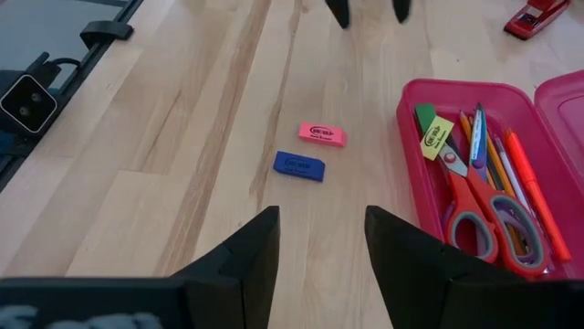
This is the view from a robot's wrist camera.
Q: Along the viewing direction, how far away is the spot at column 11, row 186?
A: Roughly 10.5 inches.
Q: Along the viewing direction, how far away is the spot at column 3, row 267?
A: Roughly 9.1 inches.
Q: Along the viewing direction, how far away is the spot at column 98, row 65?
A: Roughly 14.1 inches.
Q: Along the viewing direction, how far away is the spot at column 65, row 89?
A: Roughly 13.1 inches.
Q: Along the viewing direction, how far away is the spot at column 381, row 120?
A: Roughly 13.2 inches.
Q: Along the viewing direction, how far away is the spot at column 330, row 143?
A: Roughly 12.2 inches.
